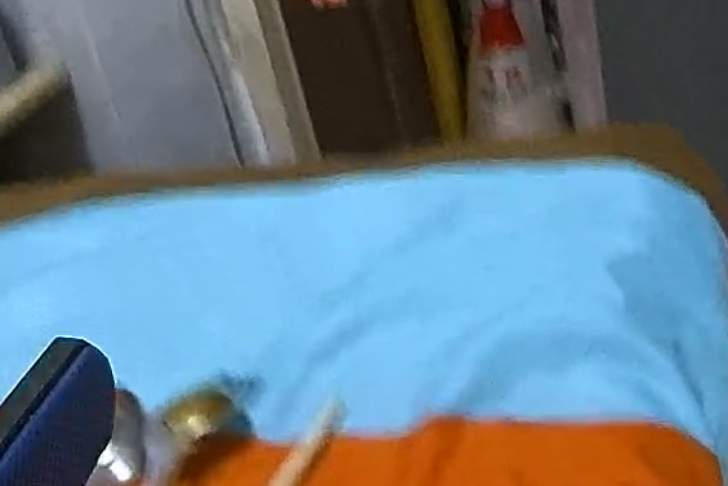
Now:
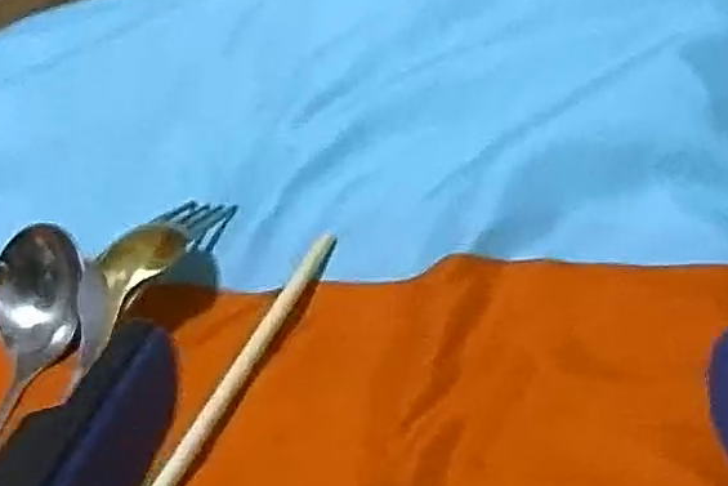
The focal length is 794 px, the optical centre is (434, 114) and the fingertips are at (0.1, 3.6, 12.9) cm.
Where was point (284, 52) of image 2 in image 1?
[294, 260]
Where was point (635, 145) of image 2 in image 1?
[569, 334]
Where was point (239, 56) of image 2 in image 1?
[257, 260]
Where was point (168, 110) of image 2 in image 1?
[199, 299]
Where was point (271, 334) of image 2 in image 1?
[300, 471]
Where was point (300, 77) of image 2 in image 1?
[310, 280]
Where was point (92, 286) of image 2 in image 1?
[157, 435]
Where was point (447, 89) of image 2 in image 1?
[426, 292]
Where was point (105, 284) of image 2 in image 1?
[169, 433]
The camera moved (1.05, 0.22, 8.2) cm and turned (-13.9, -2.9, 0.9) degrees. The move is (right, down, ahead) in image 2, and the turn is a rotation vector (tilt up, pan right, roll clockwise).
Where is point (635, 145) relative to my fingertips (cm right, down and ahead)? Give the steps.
Same point in image 1: (569, 334)
Lens distortion: small
Without the rotation = (569, 334) rotated by (13.9, 2.9, -0.9) degrees = (607, 135)
Parallax in x = 607 - 635 = -28 px
Pixels from centre = 607 - 434 = 173 px
Depth = (focal length × move right - pixels from centre × move ahead) / parallax = (794 × 1.05 - 173 × 8.2) / (-28) = (833.7 - 1418.6) / (-28) = -584.9 / (-28) = 20.9 cm
Right of the camera = (x - centre x) × depth / focal length = (635 - 434) × 20.9 / 794 = 5.3 cm
Down from the camera = (y - centre y) × depth / focal length = (145 - 114) × 20.9 / 794 = 0.8 cm
Offset = (right, down, depth) - fingertips = (5.3, 0.8, 20.9) - (0.1, 3.6, 12.9) = (5.2, -2.8, 8.0) cm
If I closed now, would that point be between the fingertips? no
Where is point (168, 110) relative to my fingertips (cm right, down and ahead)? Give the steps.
Same point in image 1: (199, 299)
Lens distortion: large, but it has little effect on this depth
Without the rotation = (199, 299) rotated by (13.9, 2.9, -0.9) degrees = (249, 105)
Parallax in x = 249 - 168 = 81 px
Pixels from centre = 249 - 434 = -185 px
Depth = (focal length × move right - pixels from centre × move ahead) / parallax = (794 × 1.05 - (-185) × 8.2) / 81 = (833.7 - (-1517)) / 81 = 2350.7 / 81 = 29.0 cm
Right of the camera ≈ -10.1 cm
Down from the camera ≈ -0.2 cm
Offset = (right, down, depth) - fingertips = (-10.1, -0.2, 29.0) - (0.1, 3.6, 12.9) = (-10.2, -3.8, 16.1) cm
If I closed now, would that point be between the fingertips? no
